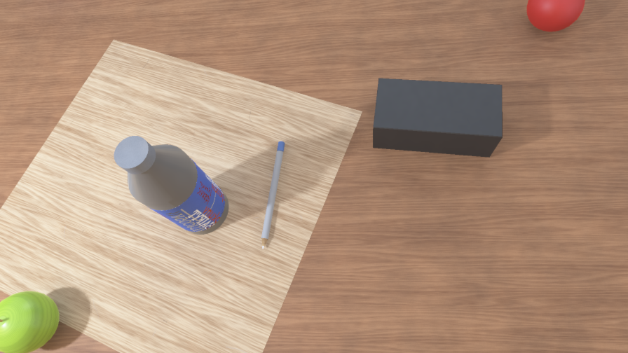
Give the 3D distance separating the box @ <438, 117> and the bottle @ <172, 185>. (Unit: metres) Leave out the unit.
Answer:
0.280
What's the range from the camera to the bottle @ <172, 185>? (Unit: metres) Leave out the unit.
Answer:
0.375
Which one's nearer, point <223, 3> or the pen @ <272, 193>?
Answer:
pen @ <272, 193>
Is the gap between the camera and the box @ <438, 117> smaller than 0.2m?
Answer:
no
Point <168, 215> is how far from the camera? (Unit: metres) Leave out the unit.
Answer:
0.411
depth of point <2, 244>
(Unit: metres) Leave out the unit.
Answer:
0.514
